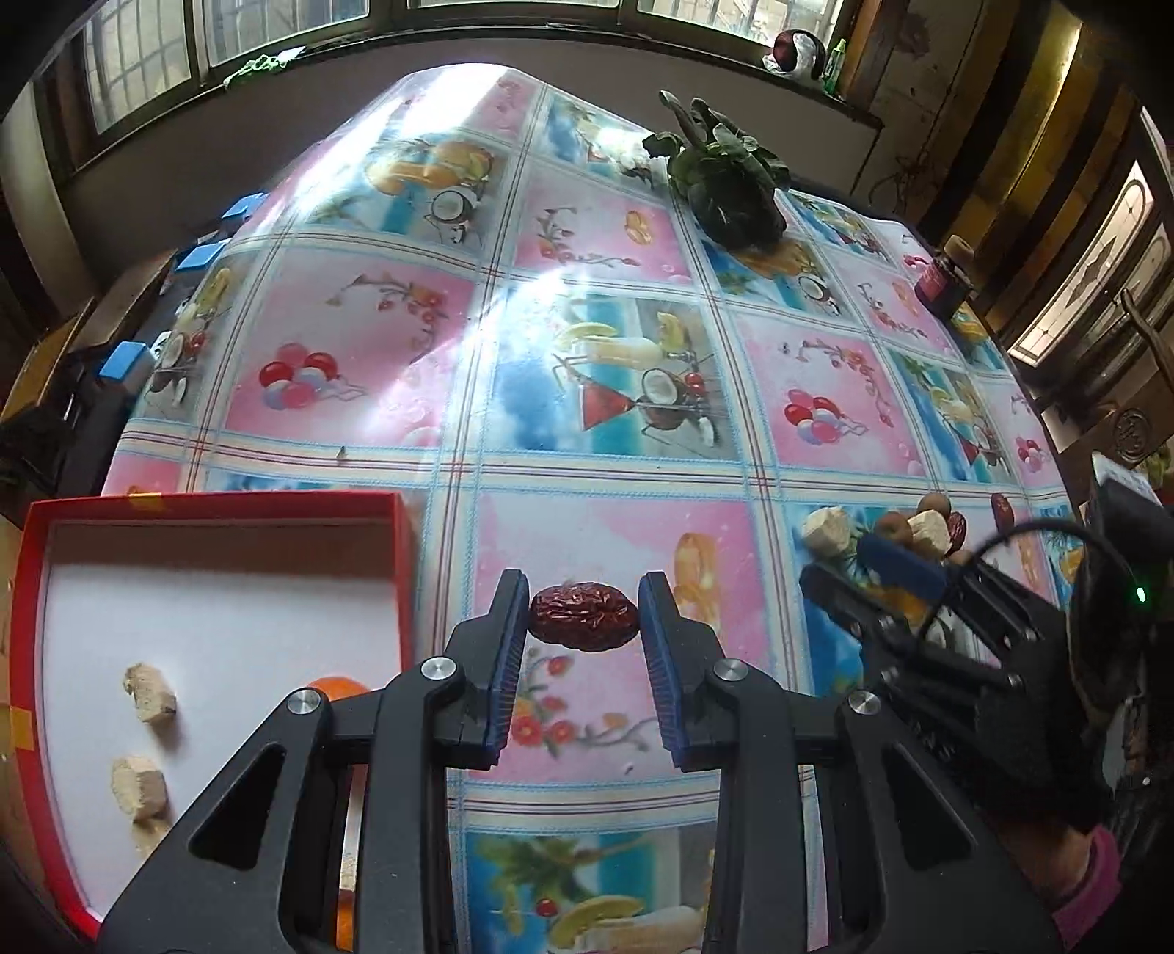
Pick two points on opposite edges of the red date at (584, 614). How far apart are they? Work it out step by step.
Real size ≈ 1.9 cm
Edges: (584, 582), (584, 652)
Size in pixels = 652 − 582 = 70 px
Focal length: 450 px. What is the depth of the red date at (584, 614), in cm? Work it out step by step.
Distance = focal length × real size / size in pixels = 450 × 1.9 / 70 = 12.2 cm
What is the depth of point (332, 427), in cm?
20.8
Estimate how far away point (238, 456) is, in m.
0.186
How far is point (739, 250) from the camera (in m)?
0.341
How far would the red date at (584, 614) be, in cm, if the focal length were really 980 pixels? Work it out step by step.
Distance = focal length × real size / size in pixels = 980 × 1.9 / 70 = 26.6 cm
